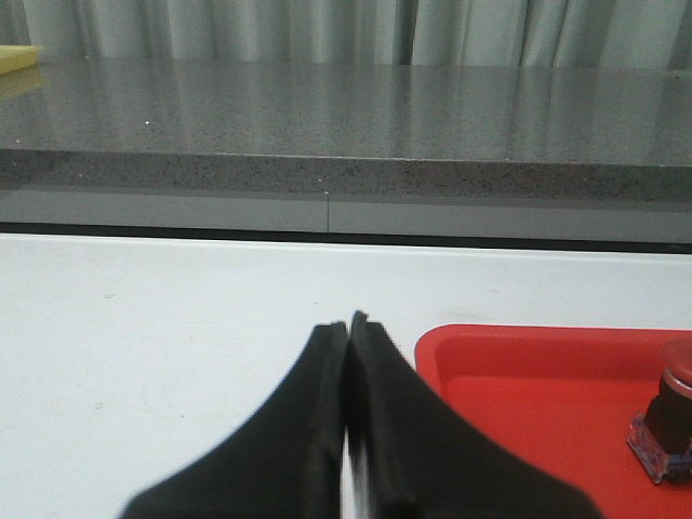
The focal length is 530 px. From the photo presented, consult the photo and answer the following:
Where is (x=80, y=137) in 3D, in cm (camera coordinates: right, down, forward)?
(-28.8, -10.5, 57.7)

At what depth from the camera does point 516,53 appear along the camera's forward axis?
3.530 feet

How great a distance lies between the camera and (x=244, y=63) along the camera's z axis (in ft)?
3.558

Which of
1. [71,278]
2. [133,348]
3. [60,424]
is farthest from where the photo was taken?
[71,278]

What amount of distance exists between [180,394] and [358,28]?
92.7cm

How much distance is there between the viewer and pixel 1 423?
0.338 meters

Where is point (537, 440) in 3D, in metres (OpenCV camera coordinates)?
(0.118, 0.127, 0.330)

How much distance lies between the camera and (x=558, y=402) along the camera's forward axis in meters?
0.358

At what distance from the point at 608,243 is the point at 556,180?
101mm

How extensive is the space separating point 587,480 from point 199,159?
425mm

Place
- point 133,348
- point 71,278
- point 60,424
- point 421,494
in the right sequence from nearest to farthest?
1. point 421,494
2. point 60,424
3. point 133,348
4. point 71,278

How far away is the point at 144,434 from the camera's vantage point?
0.333 m

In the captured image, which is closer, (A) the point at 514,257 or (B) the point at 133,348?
(B) the point at 133,348

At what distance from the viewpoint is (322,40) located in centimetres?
108.9

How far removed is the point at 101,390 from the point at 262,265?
19.6 cm

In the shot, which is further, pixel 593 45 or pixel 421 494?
pixel 593 45

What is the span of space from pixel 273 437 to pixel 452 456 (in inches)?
0.97

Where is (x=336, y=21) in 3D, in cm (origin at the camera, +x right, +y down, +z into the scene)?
(-2.1, -43.7, 108.5)

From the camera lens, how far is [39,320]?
1.441ft

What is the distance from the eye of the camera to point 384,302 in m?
0.469

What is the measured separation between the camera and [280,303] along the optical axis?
0.465 m

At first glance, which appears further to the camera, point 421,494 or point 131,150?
point 131,150

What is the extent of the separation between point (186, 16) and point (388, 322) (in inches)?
36.11
